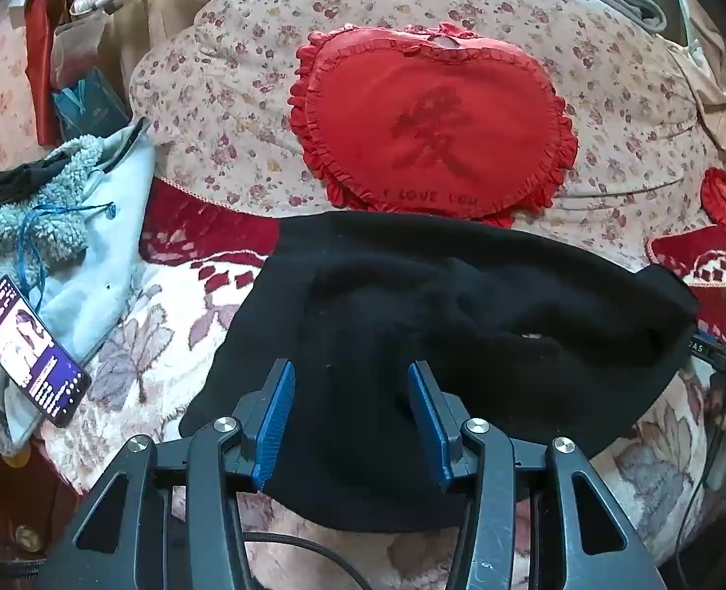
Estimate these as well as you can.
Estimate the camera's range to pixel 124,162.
Around 0.339 meters
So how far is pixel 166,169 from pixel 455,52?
Around 0.495 meters
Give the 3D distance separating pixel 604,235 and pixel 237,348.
Around 0.618 meters
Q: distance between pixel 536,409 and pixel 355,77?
Around 0.414 meters
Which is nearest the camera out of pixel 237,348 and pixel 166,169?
Pixel 237,348
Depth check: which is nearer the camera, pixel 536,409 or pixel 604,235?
Pixel 536,409
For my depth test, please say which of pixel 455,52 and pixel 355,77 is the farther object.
Pixel 355,77
